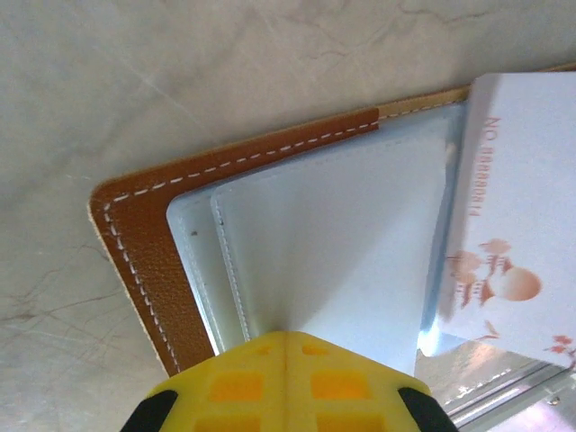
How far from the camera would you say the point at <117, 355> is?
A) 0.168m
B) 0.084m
B
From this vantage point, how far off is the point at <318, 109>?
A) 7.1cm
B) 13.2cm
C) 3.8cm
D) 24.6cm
A
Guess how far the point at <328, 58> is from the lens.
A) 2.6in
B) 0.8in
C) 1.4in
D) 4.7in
A
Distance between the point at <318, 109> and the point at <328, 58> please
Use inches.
0.4in
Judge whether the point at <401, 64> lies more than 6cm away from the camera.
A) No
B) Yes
B
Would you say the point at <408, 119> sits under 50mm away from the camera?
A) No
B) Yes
A
